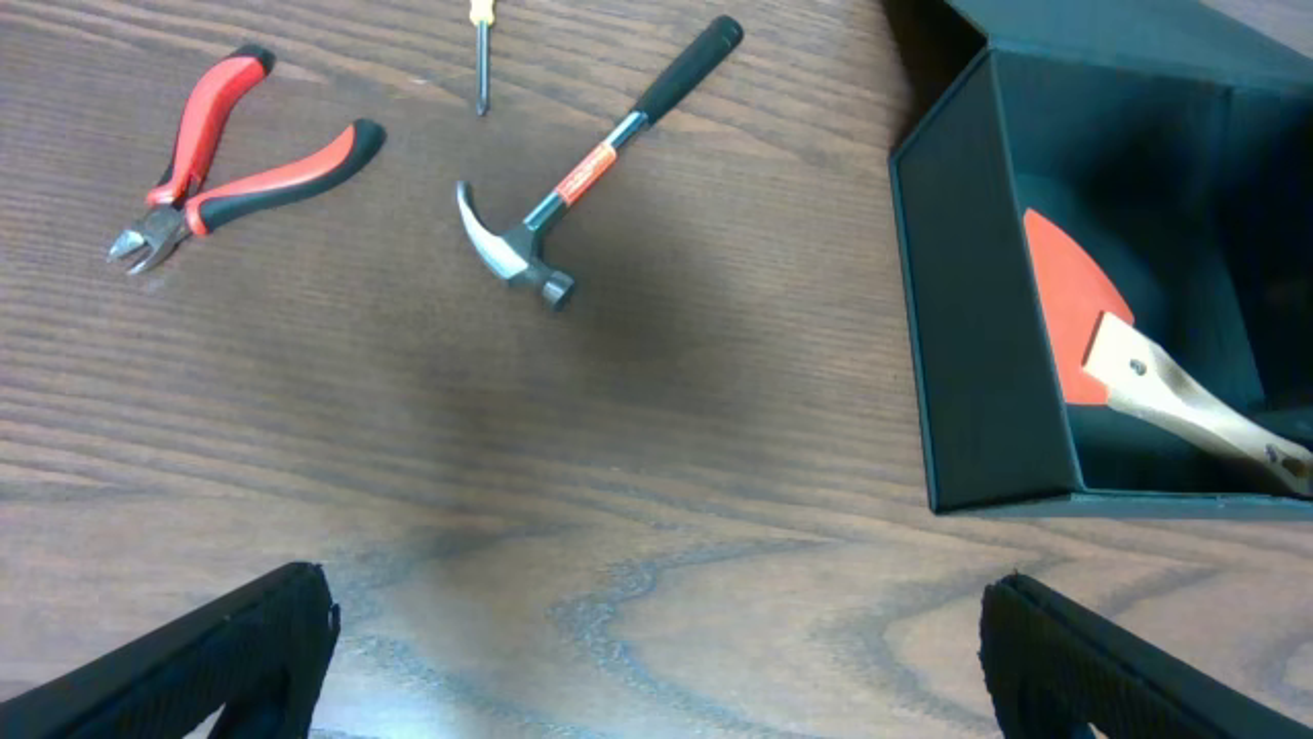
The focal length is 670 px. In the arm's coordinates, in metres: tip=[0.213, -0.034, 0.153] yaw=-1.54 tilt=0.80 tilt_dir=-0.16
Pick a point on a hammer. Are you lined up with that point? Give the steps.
Hammer: pixel (513, 249)
Going straight down, the gripper lands at: (570, 598)
Gap right in the image ≈ -0.032 m
Gap up in the image ≈ 0.135 m
Image right, in the arm's axes = (cos(yaw), sin(yaw)) = (cos(-1.54), sin(-1.54)) = (0.031, -1.000)
Image up, in the arm's axes = (-sin(yaw), cos(yaw)) = (1.000, 0.031)
Move = gap right × image right + gap up × image up = -0.032 × (0.031, -1.000) + 0.135 × (1.000, 0.031) = (0.134, 0.036) m
Target = tip + move = (0.213, -0.034) + (0.134, 0.036) = (0.347, 0.002) m
Distance to move = √(0.134² + 0.036²) = 0.139 m
Lined up (within 0.02 m)? 0.139 ≥ 0.02, so no
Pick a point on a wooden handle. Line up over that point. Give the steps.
Wooden handle: pixel (1156, 393)
Going straight down, the gripper lands at: (570, 598)
Gap right in the image ≈ 0.263 m
Gap up in the image ≈ 0.092 m
Image right, in the arm's axes = (cos(yaw), sin(yaw)) = (cos(-1.54), sin(-1.54)) = (0.031, -1.000)
Image up, in the arm's axes = (-sin(yaw), cos(yaw)) = (1.000, 0.031)
Move = gap right × image right + gap up × image up = 0.263 × (0.031, -1.000) + 0.092 × (1.000, 0.031) = (0.100, -0.260) m
Target = tip + move = (0.213, -0.034) + (0.100, -0.260) = (0.313, -0.294) m
Distance to move = √(0.100² + (-0.260)²) = 0.279 m
Lined up already (within 0.02 m)? 0.279 ≥ 0.02, so no
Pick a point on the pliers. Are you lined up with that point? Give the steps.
Pliers: pixel (189, 212)
Going straight down, the gripper lands at: (570, 598)
Gap right in the image ≈ -0.155 m
Gap up in the image ≈ 0.139 m
Image right, in the arm's axes = (cos(yaw), sin(yaw)) = (cos(-1.54), sin(-1.54)) = (0.031, -1.000)
Image up, in the arm's axes = (-sin(yaw), cos(yaw)) = (1.000, 0.031)
Move = gap right × image right + gap up × image up = -0.155 × (0.031, -1.000) + 0.139 × (1.000, 0.031) = (0.134, 0.159) m
Target = tip + move = (0.213, -0.034) + (0.134, 0.159) = (0.347, 0.125) m
Distance to move = √(0.134² + 0.159²) = 0.208 m
Lined up (within 0.02 m)? 0.208 ≥ 0.02, so no
